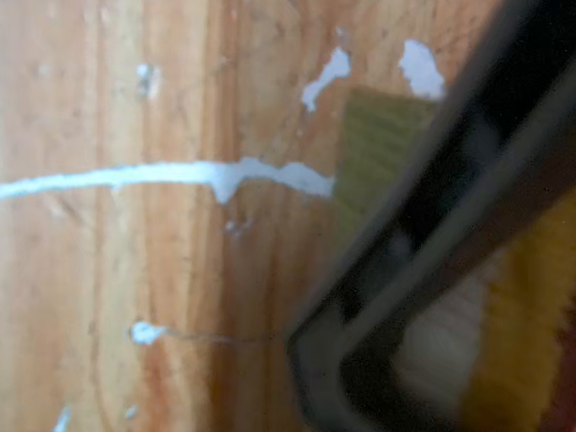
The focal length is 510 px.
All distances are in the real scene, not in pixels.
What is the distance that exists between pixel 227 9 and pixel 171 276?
0.121 ft

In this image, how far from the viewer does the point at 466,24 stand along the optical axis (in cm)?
8.6

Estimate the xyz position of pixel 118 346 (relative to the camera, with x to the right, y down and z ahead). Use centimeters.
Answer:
(-2.4, 1.8, 8.0)

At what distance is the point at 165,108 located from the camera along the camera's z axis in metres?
0.076

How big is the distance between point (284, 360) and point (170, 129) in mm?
39

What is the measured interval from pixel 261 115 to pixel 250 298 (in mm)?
27

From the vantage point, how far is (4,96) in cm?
7.2

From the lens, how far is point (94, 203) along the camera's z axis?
0.250 feet

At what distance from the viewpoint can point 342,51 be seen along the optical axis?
0.081 m

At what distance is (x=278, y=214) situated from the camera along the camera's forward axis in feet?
0.271

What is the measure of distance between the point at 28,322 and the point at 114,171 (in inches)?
0.87

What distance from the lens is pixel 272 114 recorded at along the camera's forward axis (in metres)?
0.080

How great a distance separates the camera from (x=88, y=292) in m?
0.078

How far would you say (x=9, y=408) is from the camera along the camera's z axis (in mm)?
78

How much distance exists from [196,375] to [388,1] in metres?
0.063

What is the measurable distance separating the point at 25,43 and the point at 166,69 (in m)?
0.016

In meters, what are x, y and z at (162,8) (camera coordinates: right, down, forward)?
(-0.016, -0.026, 0.074)

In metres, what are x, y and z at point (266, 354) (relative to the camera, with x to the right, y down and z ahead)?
(-0.003, 0.022, 0.086)
